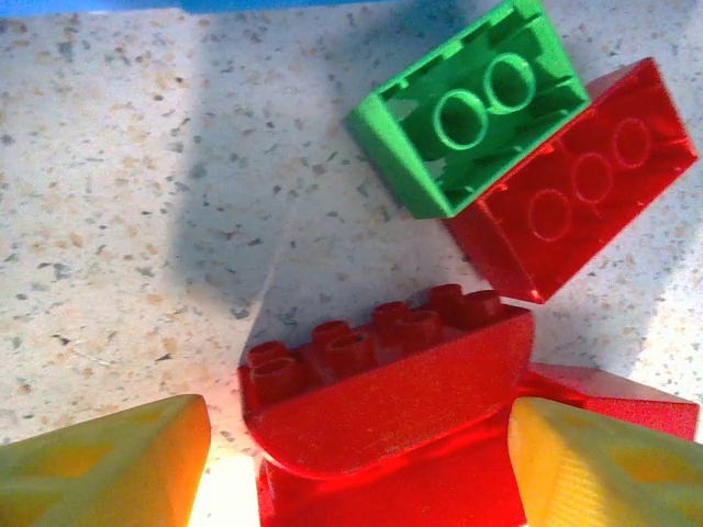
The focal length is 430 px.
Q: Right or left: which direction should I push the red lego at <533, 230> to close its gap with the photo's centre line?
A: left
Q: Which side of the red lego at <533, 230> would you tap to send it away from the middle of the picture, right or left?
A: left
